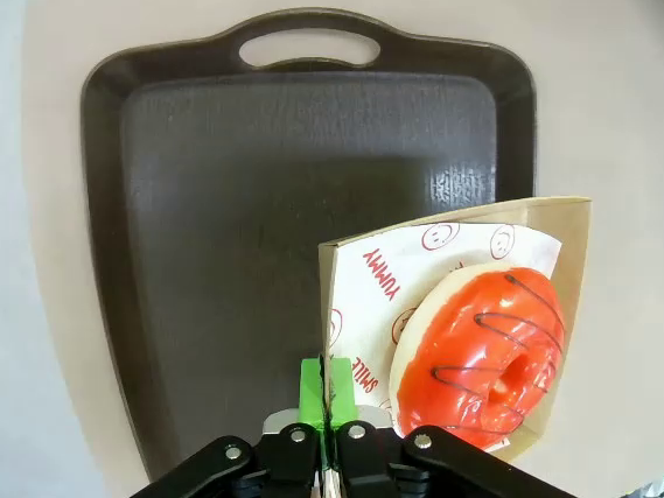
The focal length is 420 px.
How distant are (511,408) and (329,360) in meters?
0.09

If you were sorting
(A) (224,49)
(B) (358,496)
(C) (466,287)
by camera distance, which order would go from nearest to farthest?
(B) (358,496)
(C) (466,287)
(A) (224,49)

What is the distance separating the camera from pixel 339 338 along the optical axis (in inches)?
5.61

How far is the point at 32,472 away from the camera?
1.015 ft

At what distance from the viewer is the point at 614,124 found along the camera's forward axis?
0.27 m

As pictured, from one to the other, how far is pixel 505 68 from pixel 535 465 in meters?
0.36

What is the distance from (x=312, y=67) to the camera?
9.70 inches

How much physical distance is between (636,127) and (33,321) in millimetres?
510

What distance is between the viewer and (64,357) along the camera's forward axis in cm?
28.0

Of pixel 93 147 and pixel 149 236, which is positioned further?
pixel 149 236

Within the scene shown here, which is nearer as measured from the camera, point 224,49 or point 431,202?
point 224,49

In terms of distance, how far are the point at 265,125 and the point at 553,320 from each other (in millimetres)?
196

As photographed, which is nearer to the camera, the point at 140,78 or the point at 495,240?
the point at 495,240

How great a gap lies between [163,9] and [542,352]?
0.29m

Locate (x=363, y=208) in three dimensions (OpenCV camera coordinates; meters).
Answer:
(0.020, -0.026, 0.270)

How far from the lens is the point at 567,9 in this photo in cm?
24.9

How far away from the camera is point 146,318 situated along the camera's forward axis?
0.28 m

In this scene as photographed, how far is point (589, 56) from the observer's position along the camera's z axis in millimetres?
258

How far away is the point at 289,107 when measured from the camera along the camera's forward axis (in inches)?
9.94

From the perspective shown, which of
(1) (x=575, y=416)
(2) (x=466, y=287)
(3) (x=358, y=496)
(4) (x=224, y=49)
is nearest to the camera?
(3) (x=358, y=496)

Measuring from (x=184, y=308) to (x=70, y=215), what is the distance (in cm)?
10.6

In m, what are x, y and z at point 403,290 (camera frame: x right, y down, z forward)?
(0.025, 0.014, 0.144)

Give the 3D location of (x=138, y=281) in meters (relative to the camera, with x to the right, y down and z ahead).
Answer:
(-0.133, 0.022, 0.269)
